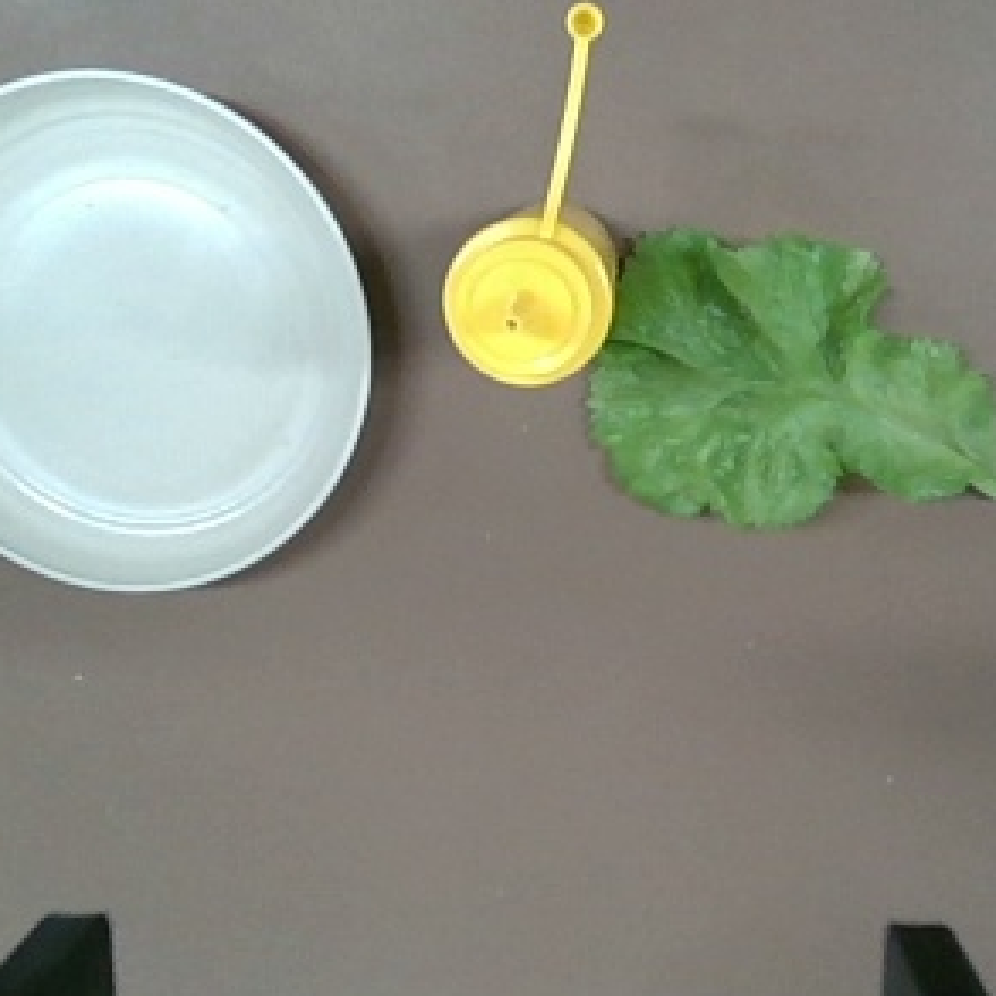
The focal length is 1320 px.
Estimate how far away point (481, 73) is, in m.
0.490
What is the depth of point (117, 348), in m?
0.515
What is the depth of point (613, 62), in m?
0.487
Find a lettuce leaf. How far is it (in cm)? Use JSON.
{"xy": [793, 379], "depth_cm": 50.1}
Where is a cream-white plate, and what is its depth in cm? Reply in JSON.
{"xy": [113, 328], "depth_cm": 51.4}
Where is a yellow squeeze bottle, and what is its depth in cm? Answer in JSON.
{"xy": [528, 294], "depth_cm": 35.6}
